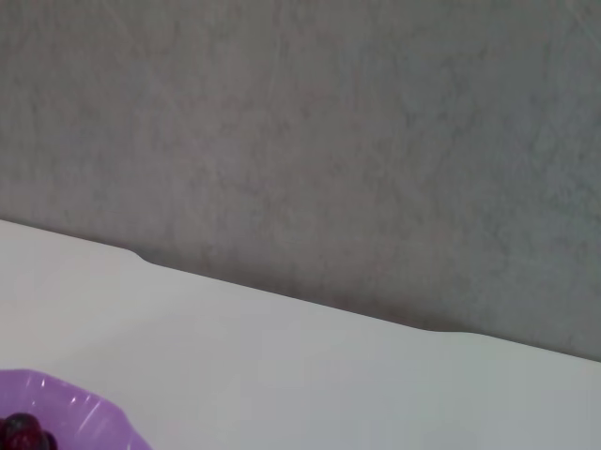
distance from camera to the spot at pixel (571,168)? roughly 51.2 cm
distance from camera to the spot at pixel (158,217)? roughly 68.5 cm
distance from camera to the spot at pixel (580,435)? roughly 41.2 cm
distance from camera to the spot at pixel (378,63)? roughly 54.3 cm
